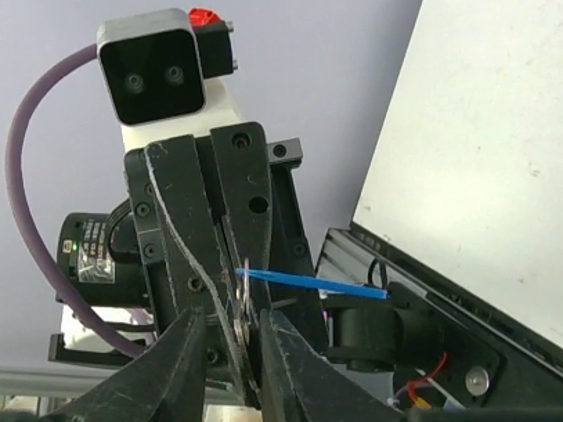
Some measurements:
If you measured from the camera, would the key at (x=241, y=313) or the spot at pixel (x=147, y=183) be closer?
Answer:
Looks like the key at (x=241, y=313).
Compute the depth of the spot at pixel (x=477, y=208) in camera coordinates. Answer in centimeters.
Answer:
Its depth is about 61.7 centimeters.
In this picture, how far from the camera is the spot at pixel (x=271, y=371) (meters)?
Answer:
It's roughly 0.100 meters from the lens.
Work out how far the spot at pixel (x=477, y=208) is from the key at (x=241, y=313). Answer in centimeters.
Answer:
I get 50.8 centimeters.
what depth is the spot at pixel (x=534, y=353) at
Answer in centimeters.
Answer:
About 51.6 centimeters.
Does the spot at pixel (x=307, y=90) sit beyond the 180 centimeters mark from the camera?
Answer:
no
